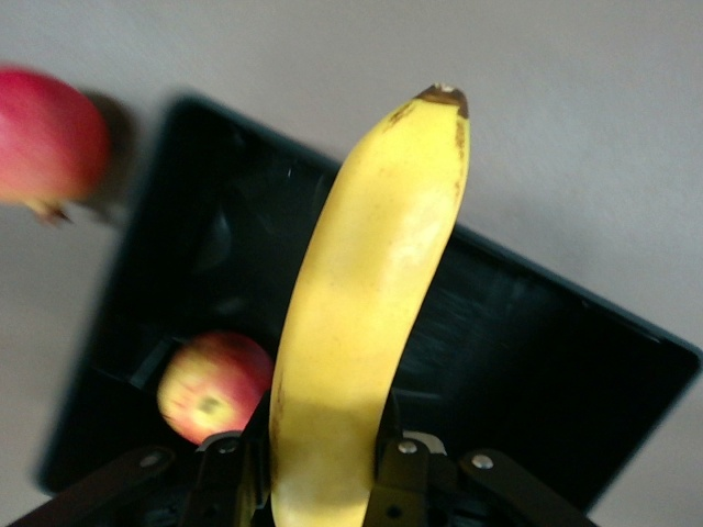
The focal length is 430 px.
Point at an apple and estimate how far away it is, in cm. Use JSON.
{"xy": [214, 388], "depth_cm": 26.8}
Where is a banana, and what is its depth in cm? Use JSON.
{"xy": [367, 296], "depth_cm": 11.2}
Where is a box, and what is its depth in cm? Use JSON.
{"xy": [538, 362], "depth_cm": 34.6}
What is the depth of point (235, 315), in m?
0.323
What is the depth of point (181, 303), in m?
0.318
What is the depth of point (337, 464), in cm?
12.5
